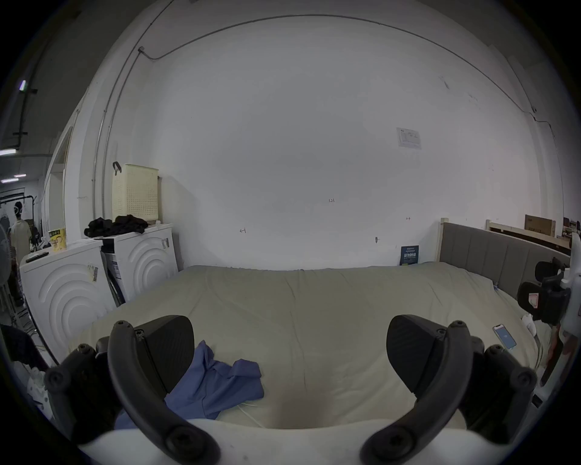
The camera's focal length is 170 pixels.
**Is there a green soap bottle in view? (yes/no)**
no

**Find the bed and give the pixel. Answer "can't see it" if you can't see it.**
(313, 302)

